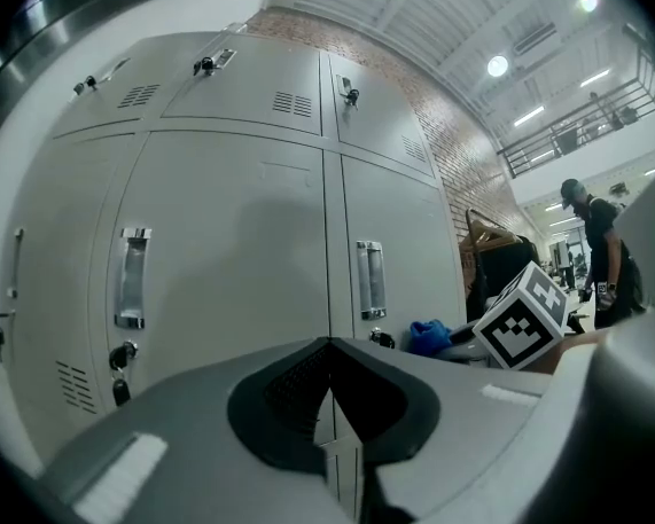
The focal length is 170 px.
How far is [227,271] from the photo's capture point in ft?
0.555

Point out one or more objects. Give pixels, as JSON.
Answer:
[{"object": "person", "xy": [594, 252]}]

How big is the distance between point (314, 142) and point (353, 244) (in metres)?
0.173

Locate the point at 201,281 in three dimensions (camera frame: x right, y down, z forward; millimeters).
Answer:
(-131, 21, 157)

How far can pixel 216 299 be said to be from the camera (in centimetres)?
16.0

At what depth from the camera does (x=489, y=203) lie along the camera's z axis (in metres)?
1.868

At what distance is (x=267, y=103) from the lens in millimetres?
218

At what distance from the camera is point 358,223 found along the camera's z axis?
0.789 feet

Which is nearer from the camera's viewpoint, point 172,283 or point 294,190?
point 172,283

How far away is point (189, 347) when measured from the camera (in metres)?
0.141

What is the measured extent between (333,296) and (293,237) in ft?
0.281

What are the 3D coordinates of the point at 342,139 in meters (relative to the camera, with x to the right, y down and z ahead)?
(0.025, -0.213, 0.261)

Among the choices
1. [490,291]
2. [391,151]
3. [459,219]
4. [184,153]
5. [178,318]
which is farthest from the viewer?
[459,219]

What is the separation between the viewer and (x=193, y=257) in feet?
0.516

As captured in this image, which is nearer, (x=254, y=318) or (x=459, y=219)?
(x=254, y=318)

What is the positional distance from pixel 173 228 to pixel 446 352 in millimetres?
360

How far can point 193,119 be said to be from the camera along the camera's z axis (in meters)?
0.169

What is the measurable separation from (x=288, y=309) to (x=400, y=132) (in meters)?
0.457
